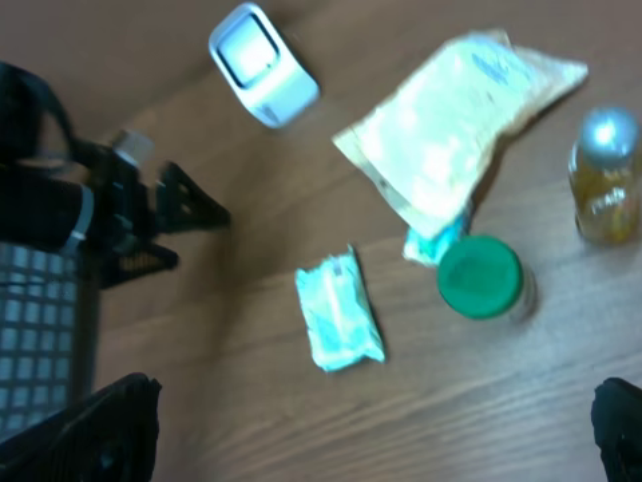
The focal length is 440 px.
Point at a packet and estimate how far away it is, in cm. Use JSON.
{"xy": [487, 82], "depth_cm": 42.3}
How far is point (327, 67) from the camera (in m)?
0.58
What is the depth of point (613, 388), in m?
0.09
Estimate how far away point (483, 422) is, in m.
0.39
